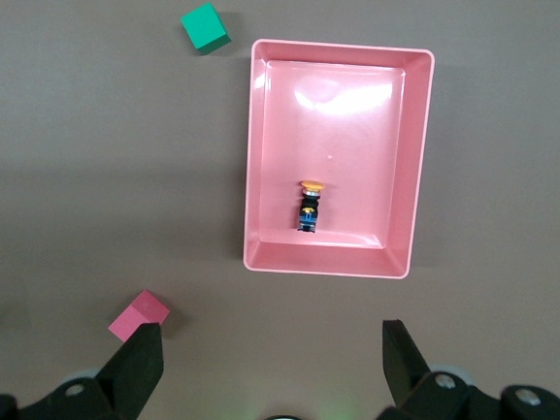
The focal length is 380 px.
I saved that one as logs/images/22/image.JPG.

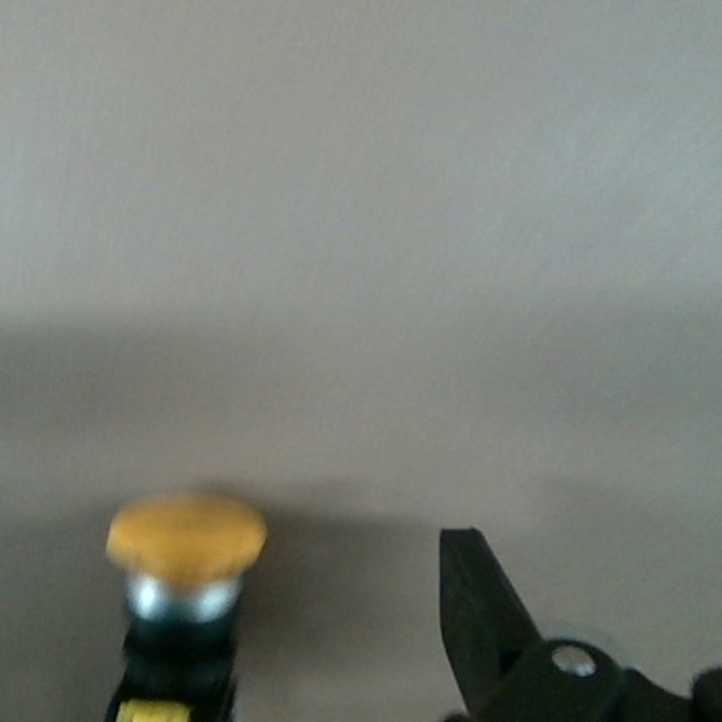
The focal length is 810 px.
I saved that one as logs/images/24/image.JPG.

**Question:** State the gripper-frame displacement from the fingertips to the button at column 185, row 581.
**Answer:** Left: 0.6 cm, down: 2.3 cm, forward: 2.6 cm

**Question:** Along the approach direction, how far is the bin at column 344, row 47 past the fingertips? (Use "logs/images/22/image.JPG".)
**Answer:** 35.4 cm

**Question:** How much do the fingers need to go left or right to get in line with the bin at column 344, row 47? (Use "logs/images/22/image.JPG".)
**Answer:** Right: 7.5 cm

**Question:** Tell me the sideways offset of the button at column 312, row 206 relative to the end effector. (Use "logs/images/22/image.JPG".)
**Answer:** Right: 3.8 cm

